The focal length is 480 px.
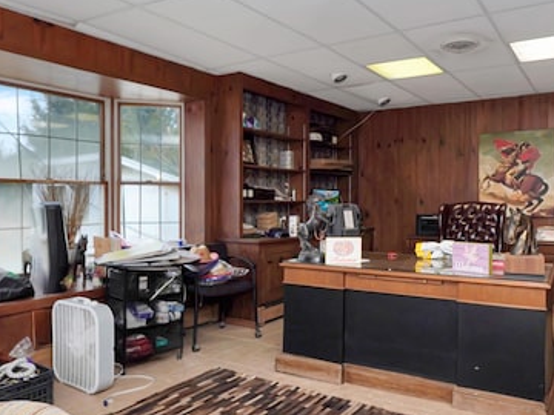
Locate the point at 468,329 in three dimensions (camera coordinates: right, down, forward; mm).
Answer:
(1151, 730, 2776)

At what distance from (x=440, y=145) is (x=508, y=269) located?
3797mm

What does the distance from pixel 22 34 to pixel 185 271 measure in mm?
2185

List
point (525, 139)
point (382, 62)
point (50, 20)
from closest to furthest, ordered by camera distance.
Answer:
point (50, 20) < point (382, 62) < point (525, 139)

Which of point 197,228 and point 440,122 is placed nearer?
point 197,228

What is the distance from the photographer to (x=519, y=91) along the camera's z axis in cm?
535

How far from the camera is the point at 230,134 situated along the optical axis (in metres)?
4.98

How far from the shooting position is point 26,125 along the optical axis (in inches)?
170

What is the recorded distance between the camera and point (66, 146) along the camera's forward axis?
15.0 feet

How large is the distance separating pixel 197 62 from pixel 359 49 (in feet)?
5.17

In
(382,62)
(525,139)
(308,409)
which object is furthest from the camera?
(525,139)

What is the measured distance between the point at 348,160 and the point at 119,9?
4.18m

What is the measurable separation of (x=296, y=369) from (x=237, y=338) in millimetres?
1103

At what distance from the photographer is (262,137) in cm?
557

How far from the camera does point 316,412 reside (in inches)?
114

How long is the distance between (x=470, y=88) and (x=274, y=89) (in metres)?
2.27

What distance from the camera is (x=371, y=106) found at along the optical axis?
6.52 m

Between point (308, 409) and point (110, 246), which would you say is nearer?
point (308, 409)

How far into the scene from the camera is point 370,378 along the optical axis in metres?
3.17

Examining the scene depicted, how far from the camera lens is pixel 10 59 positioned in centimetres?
358

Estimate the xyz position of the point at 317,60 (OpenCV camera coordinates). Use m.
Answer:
(0.39, -1.38, 4.39)

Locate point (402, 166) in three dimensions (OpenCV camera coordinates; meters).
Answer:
(1.80, -0.58, 6.62)

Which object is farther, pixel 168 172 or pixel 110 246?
pixel 168 172
